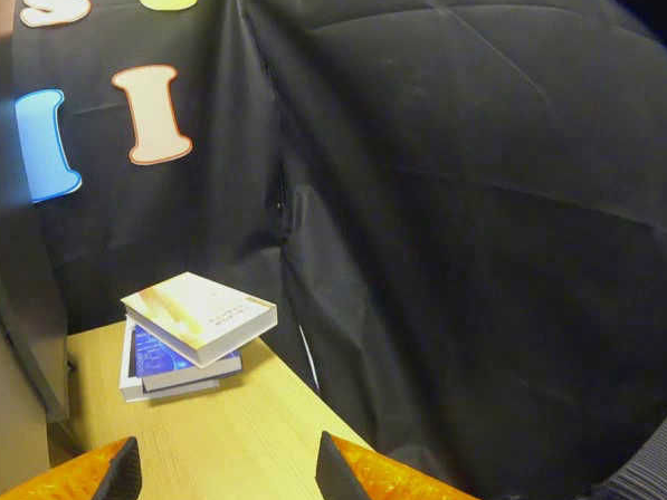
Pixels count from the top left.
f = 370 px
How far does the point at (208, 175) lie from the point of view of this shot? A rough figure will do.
It's about 86 centimetres away.
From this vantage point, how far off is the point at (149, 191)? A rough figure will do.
Approximately 75 centimetres.
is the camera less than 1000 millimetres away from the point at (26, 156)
yep
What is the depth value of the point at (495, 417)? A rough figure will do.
Maybe 57 centimetres.
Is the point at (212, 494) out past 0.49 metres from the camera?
nope
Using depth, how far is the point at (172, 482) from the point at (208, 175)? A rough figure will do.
That's roughly 79 centimetres.
